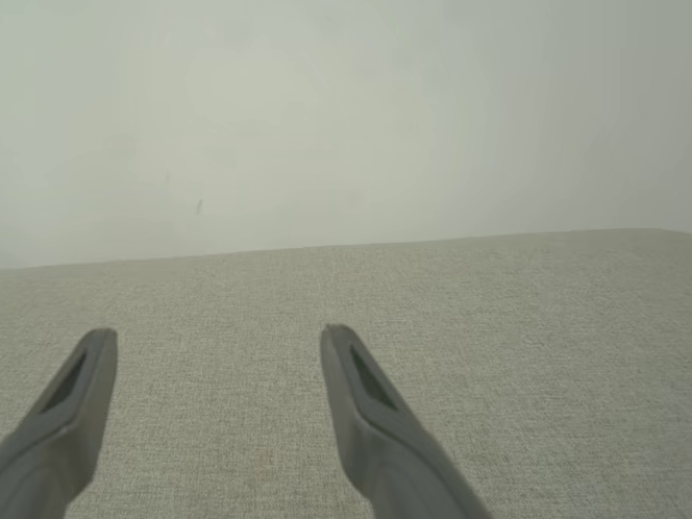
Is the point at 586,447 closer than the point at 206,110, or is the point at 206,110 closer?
the point at 586,447

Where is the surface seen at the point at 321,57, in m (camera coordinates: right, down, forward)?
(-0.028, -0.211, 0.572)

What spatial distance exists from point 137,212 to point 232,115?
166 mm

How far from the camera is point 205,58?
0.558 meters

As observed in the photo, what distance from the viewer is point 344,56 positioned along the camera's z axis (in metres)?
0.573

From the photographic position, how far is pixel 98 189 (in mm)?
592

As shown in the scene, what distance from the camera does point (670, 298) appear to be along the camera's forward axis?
37.7cm

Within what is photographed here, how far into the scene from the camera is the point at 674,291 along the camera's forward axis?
15.36 inches

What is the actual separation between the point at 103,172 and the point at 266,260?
282 millimetres

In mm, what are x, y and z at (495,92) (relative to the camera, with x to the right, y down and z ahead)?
(152, -173, 601)

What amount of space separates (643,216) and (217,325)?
54.6 cm

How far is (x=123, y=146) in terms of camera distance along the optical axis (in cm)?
57.8

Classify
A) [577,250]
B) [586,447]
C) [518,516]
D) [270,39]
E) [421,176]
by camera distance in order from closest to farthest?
[518,516] → [586,447] → [577,250] → [270,39] → [421,176]

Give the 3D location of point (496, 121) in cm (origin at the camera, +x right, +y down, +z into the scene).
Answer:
(15.7, -14.6, 61.2)

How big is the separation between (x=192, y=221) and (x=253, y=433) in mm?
426

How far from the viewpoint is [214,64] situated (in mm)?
561

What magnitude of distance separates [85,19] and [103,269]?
289mm

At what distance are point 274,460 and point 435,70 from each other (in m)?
0.478

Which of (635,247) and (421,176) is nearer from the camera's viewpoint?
(635,247)

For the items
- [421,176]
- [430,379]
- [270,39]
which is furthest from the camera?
[421,176]

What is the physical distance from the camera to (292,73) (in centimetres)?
57.3

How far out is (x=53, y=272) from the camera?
0.432 meters

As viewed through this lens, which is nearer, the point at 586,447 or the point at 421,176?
the point at 586,447
